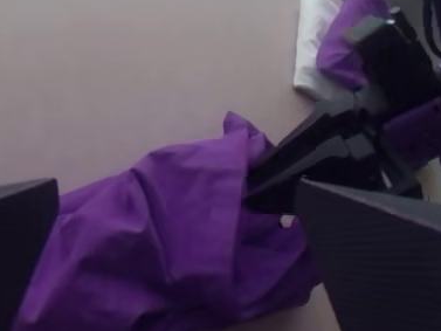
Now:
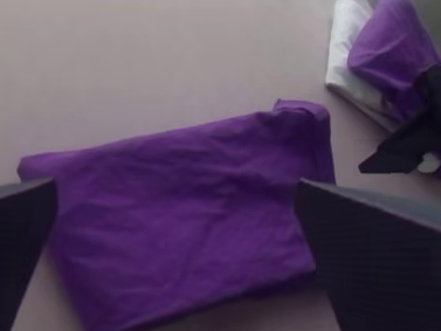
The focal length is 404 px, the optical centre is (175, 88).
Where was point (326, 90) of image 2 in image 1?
[295, 93]
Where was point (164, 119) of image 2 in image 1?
[125, 147]
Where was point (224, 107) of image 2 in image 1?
[187, 125]
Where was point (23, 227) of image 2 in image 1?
on the gripper
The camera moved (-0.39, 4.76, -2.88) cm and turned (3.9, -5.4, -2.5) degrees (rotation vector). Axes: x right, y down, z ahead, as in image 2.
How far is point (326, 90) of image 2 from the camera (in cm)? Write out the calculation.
Same point in image 1: (295, 93)
Lens distortion: too large to triangulate
Depth ~ 55.5 cm
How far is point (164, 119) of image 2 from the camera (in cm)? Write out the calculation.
Same point in image 1: (125, 147)
Lens distortion: small
Without the rotation = (125, 147) rotated by (-3.9, 5.4, 2.5) degrees = (160, 173)
Shift in y = 173 - 119 = 54 px
Pixels from centre = 173 - 88 = 85 px
Depth = (focal length * move down - pixels from centre * move ahead) / shift = (404 * 4.76 - 85 * (-2.88)) / 54 = (1923.04 - (-244.8)) / 54 = 2167.84 / 54 = 40.1 cm
